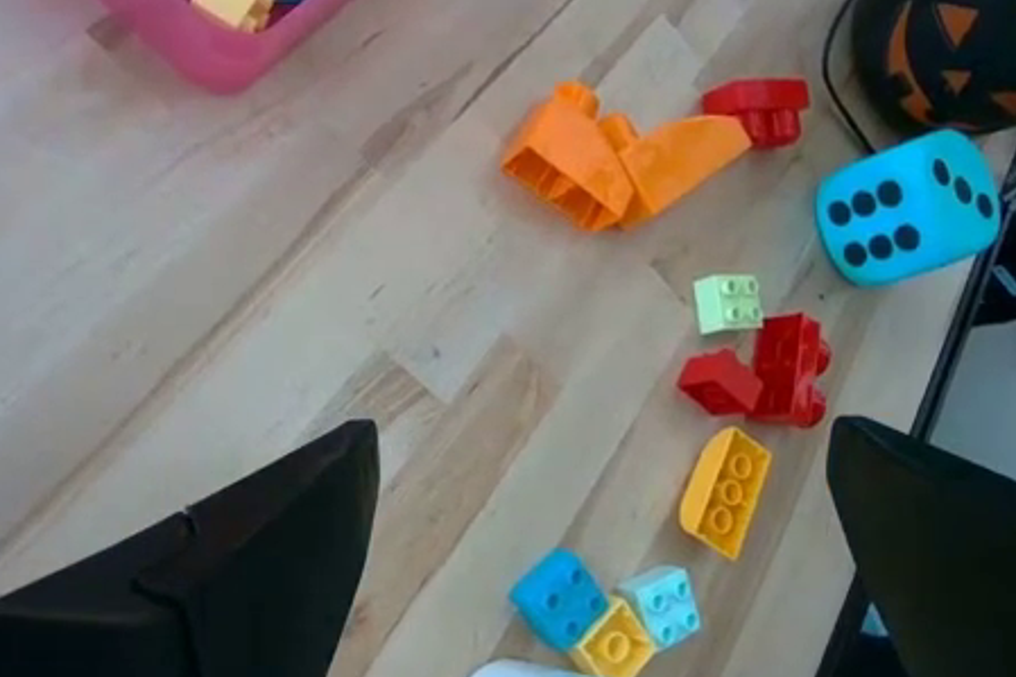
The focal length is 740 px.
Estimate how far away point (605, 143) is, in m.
0.38
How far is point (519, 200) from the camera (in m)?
0.39
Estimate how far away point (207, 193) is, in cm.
31.0
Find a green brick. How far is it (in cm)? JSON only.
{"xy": [725, 293], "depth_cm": 41.8}
